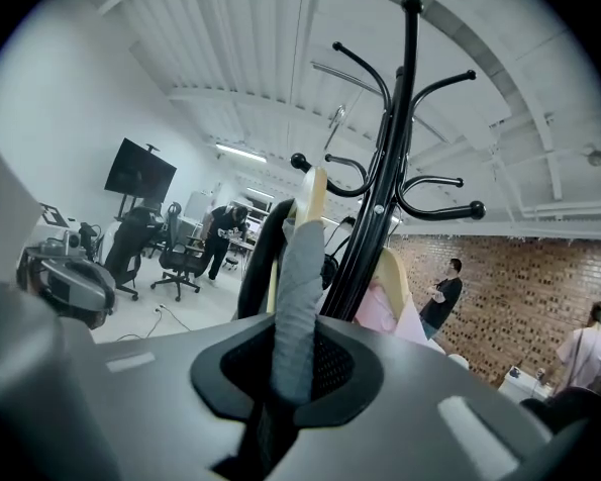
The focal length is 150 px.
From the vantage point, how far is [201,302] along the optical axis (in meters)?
1.79

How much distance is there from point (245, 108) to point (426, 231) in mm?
4337

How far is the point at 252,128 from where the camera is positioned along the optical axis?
2429 millimetres

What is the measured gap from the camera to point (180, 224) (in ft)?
9.43

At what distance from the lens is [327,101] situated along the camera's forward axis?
142.4 cm

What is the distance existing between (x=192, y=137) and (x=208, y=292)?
3354 millimetres

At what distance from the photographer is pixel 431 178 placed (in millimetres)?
216

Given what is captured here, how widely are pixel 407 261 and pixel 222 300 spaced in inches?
156.75

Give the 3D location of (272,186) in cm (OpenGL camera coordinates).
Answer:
(-86.3, 166.6, -448.5)

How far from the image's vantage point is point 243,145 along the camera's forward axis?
10.167ft

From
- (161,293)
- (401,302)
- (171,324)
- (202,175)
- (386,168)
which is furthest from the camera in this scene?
(202,175)

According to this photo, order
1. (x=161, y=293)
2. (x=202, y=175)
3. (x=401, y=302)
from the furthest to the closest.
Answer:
(x=202, y=175) → (x=161, y=293) → (x=401, y=302)

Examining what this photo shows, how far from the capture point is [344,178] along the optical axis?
3183mm

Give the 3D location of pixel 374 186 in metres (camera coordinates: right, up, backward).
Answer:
(0.105, 0.076, -0.198)

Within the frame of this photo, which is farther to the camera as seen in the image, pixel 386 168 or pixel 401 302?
pixel 386 168

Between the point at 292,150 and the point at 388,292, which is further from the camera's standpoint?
the point at 292,150

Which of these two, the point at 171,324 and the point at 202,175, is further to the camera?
the point at 202,175

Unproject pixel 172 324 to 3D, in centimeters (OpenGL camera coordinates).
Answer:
(-131.0, -87.1, -115.3)

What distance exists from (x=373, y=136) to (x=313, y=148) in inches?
43.90

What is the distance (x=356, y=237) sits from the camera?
8.41 inches

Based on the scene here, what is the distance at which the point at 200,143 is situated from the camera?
2.95 meters

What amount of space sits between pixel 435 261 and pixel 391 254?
11.556ft

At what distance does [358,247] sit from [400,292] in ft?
0.27
